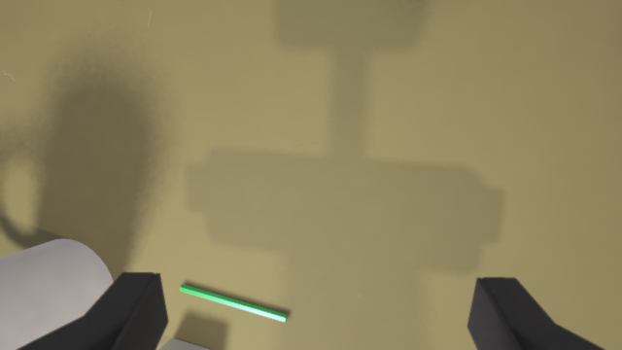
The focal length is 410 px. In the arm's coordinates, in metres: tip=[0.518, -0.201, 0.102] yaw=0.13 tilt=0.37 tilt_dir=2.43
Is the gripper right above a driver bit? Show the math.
Driver bit: at (234, 302)
Going straight down, the gripper lands at: (367, 216)
Gap right in the picture ≈ -0.074 m
Gap up in the picture ≈ -0.055 m
Picture right, in the arm's axes = (cos(yaw), sin(yaw)) = (cos(0.13), sin(0.13)) = (0.992, 0.130)
Picture up, in the arm's axes = (-sin(yaw), cos(yaw)) = (-0.130, 0.992)
Move = gap right · picture right + gap up · picture up = -0.074 · (0.992, 0.130) + (-0.055) · (-0.130, 0.992) = (-0.066, -0.064) m
Target = tip + move = (0.518, -0.201) + (-0.066, -0.064) = (0.452, -0.265) m
Length of the move = √((-0.066)² + (-0.064)²) = 0.092 m
Lined up (within 0.02 m)? 0.092 ≥ 0.02, so no
